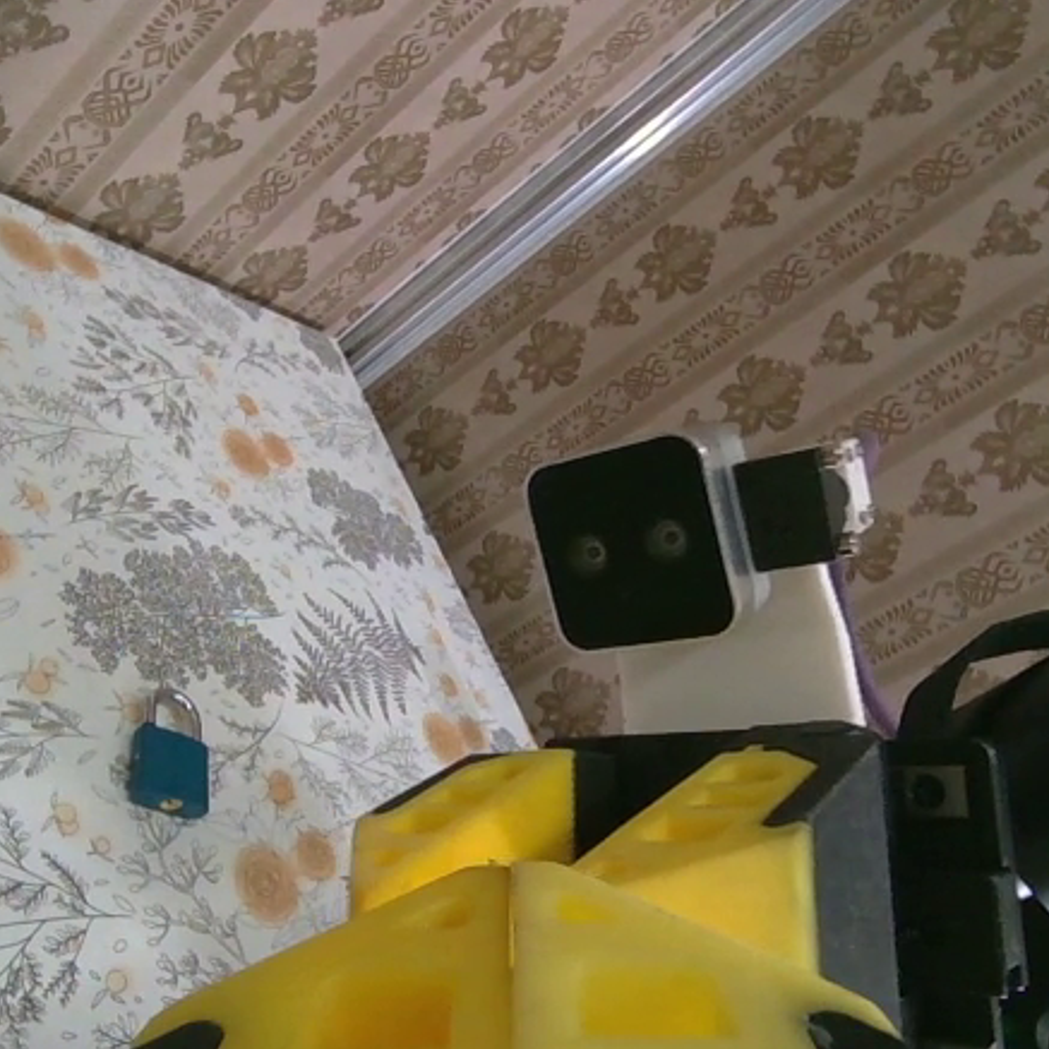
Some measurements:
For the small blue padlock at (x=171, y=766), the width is 0.037 m.
